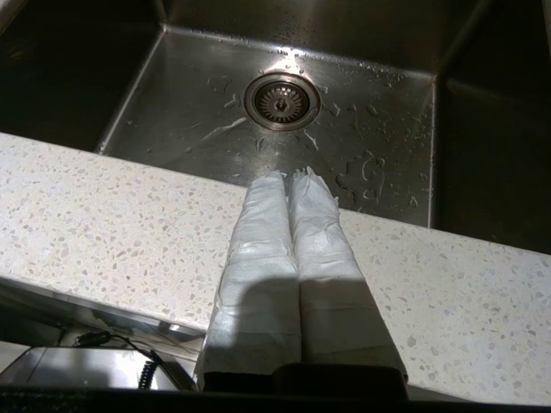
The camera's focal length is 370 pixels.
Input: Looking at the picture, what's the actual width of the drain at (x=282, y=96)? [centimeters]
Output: 11.9 centimetres
